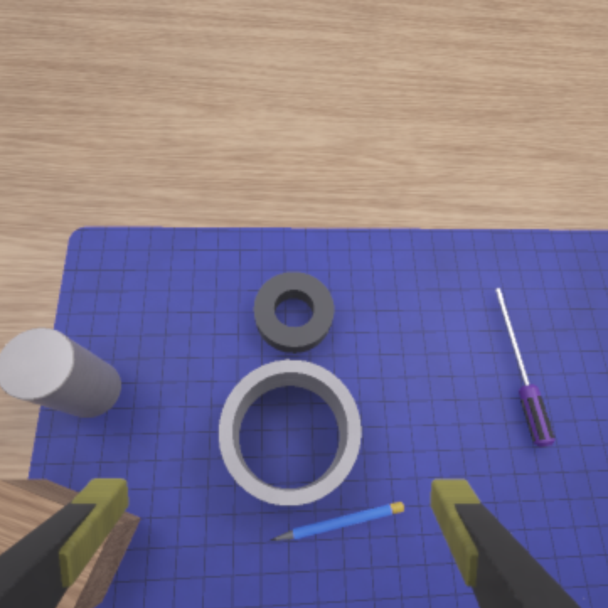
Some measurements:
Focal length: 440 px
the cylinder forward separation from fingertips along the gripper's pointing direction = 14.8 cm
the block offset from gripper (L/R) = 16.3 cm left
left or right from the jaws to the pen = right
